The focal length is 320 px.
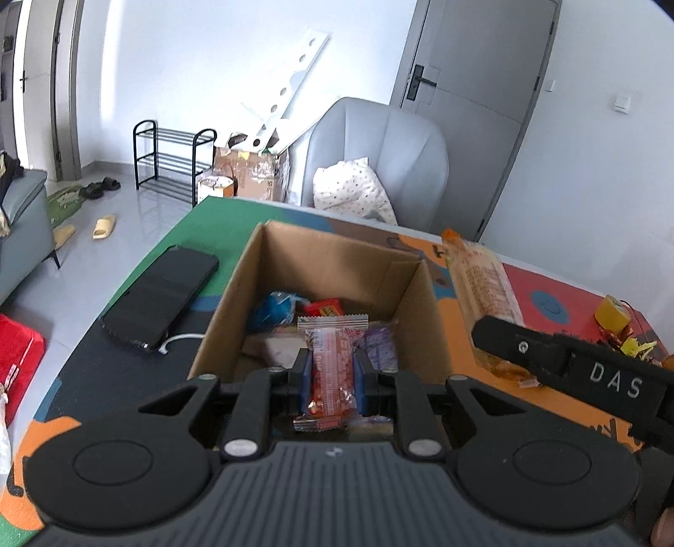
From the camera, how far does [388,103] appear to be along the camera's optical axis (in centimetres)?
161.4

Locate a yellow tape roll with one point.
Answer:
[613,314]

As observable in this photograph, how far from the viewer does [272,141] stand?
170.6 centimetres

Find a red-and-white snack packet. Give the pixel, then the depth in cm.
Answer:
(331,370), 13.9 cm

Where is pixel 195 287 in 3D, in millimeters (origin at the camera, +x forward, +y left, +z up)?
(320, 149, -5)

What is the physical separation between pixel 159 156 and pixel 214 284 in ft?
7.11

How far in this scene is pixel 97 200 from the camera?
1.73 meters

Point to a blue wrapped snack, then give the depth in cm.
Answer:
[274,309], 27.6 cm

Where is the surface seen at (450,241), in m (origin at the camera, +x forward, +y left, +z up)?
(0.192, -0.076, 0.027)

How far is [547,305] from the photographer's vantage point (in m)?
0.47

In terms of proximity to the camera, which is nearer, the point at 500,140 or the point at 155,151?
the point at 500,140

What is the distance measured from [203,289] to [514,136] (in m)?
2.02

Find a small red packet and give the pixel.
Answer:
(324,309)

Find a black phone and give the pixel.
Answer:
(162,290)

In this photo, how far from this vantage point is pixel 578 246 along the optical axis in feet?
3.32

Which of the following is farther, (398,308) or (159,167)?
(159,167)

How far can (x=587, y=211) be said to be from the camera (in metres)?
0.97

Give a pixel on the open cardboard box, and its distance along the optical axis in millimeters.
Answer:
(324,269), 294 millimeters

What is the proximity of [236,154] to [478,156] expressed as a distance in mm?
1459

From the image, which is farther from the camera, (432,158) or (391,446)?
(432,158)

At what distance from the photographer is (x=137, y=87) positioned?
1.61m

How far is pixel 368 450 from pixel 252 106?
6.502ft

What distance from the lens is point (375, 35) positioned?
136.4 centimetres
